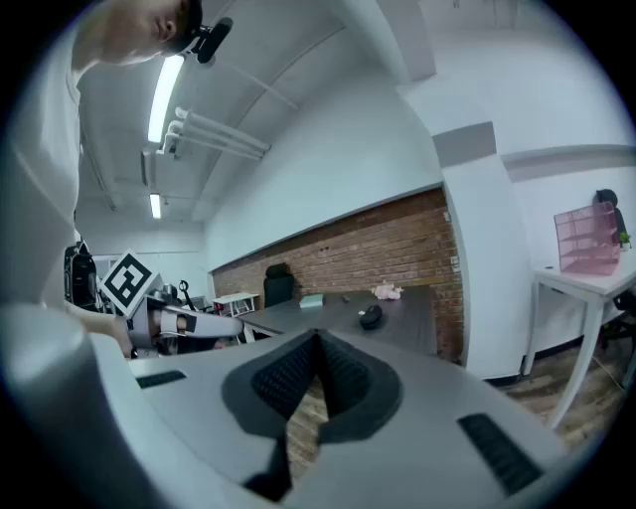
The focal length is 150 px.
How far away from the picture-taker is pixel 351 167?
1126 mm

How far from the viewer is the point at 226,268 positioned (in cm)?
321.5

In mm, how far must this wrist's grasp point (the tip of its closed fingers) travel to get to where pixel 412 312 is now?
662

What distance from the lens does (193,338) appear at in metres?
0.14

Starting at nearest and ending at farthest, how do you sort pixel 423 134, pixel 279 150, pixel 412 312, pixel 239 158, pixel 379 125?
1. pixel 412 312
2. pixel 423 134
3. pixel 379 125
4. pixel 279 150
5. pixel 239 158

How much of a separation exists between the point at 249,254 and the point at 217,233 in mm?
1579

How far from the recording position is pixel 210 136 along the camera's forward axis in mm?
1419

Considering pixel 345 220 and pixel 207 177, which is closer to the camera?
pixel 345 220

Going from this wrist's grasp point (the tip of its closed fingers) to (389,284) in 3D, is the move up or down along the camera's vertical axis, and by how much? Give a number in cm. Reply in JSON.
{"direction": "down", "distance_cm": 13.7}

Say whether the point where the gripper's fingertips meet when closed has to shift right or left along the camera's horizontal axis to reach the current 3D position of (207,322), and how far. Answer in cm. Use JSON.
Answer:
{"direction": "left", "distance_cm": 12.5}

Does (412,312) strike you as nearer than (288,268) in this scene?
Yes

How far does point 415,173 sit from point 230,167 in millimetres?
3082

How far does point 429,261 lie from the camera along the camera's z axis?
3.046 ft

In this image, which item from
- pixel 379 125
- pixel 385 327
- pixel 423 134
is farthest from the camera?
pixel 379 125

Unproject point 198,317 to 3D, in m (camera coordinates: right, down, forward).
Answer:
(-0.141, 0.073, 0.137)

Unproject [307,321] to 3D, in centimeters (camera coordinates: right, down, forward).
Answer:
(-6.7, 35.8, 75.9)

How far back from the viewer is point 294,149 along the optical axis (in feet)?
5.01

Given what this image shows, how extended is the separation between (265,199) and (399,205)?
161.8 cm

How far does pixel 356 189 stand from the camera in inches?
43.92

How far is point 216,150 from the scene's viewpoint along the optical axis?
197.2cm

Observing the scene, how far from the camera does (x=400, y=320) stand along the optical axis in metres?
0.54

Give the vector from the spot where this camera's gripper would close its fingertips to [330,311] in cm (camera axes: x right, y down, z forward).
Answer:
(6.9, 28.7, 75.1)

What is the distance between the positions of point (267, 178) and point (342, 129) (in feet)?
3.81

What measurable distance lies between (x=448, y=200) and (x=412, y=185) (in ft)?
0.84

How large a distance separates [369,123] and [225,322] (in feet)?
5.10

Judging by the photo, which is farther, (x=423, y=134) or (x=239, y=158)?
(x=239, y=158)

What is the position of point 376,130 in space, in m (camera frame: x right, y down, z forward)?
(0.457, -1.012, 0.971)
